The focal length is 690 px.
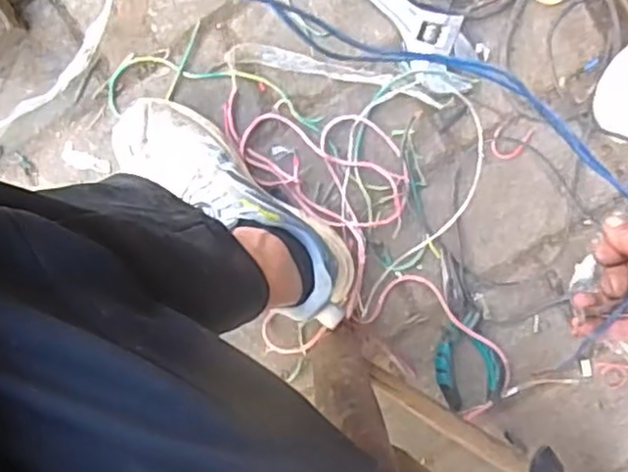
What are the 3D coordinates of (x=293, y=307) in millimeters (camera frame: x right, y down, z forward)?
(-20, 64, 618)

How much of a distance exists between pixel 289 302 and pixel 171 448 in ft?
1.117

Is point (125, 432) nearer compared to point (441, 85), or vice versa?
point (125, 432)

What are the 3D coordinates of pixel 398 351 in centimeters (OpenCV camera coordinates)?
(8.5, 12.1, 74.4)

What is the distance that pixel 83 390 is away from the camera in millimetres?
260

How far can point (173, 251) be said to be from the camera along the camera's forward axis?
429 millimetres

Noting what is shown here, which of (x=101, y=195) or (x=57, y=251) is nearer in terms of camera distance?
(x=57, y=251)

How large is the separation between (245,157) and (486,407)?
1.195 feet

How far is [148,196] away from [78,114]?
0.213 metres

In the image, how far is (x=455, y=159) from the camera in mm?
728

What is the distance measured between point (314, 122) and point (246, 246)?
0.198 meters

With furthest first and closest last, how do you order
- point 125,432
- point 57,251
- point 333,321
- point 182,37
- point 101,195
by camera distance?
point 182,37 → point 333,321 → point 101,195 → point 57,251 → point 125,432

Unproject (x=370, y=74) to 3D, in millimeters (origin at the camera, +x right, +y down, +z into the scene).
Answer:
(54, -163, 718)

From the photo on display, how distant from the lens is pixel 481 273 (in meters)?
0.747

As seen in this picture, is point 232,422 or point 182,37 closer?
point 232,422

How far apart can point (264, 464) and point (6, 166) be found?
539 millimetres

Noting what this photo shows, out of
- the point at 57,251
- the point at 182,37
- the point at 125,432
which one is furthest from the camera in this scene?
the point at 182,37

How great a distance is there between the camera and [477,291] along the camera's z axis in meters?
0.746

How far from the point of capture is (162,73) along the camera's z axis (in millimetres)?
703

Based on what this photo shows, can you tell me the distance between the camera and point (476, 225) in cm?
74.1

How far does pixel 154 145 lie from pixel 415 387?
1.199 ft

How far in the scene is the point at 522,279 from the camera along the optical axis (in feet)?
2.472

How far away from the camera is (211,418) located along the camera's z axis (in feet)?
0.927
